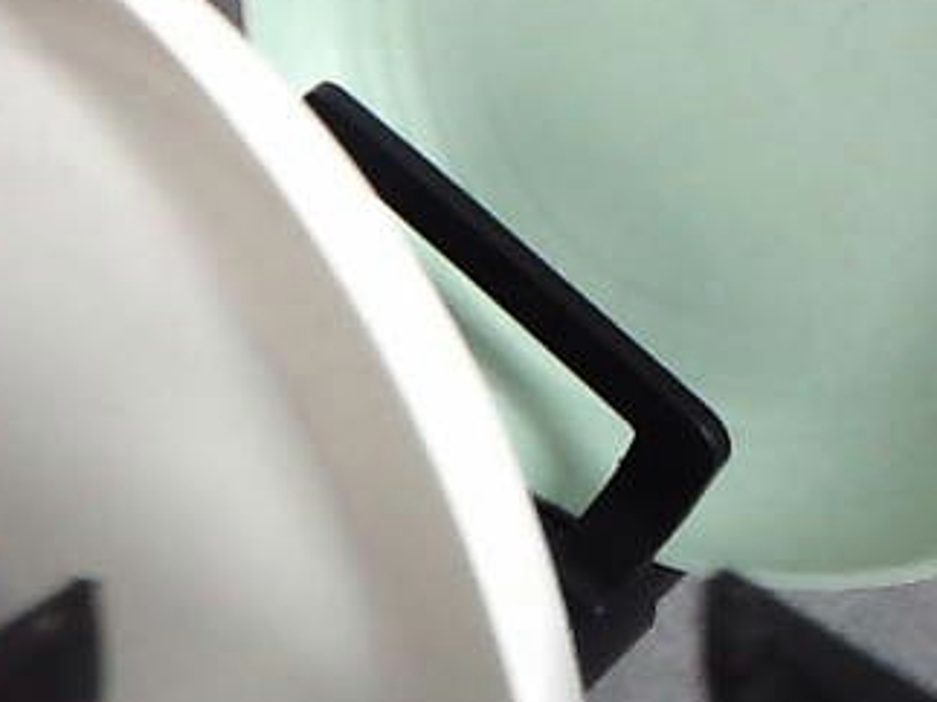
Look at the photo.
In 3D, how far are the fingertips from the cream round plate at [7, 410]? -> Distance is 3.2 in.
